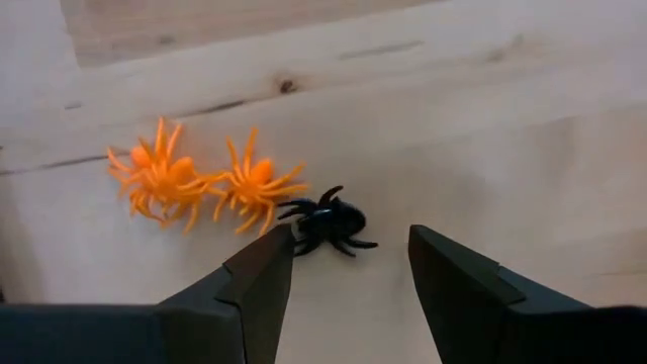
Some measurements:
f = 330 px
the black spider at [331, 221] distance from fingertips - 1.1 centimetres
